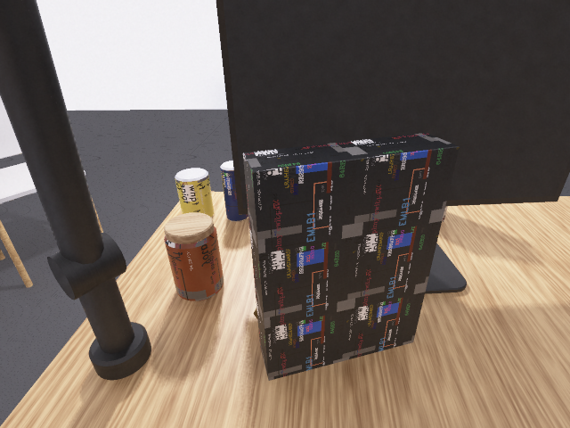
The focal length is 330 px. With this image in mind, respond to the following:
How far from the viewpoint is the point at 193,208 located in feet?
2.473

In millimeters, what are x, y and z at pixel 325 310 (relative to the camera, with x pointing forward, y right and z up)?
(390, 47, -113)

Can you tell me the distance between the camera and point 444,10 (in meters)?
0.424

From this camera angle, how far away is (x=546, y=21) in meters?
0.435

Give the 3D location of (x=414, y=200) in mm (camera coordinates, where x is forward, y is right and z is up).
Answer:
(347, 135, 14)

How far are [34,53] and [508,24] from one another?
1.738 feet

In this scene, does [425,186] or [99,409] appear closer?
[425,186]

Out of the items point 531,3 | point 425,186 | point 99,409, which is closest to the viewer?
point 425,186

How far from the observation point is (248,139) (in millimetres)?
495

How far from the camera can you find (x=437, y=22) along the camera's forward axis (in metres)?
0.431

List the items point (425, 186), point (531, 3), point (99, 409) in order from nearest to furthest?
point (425, 186), point (99, 409), point (531, 3)

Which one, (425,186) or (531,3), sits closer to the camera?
(425,186)

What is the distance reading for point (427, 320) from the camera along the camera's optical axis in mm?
503

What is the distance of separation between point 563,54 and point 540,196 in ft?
0.729

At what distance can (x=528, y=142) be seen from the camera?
51.4 centimetres

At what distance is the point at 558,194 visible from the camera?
0.562 metres

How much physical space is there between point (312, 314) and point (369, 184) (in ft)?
0.546

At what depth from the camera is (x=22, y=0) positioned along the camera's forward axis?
0.233 metres

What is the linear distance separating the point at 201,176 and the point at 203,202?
0.199 feet

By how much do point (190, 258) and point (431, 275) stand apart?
0.407 meters

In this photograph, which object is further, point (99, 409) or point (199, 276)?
point (199, 276)

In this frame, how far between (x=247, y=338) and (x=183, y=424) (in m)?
0.134

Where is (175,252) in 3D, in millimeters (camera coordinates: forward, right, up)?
(501, -165, -58)
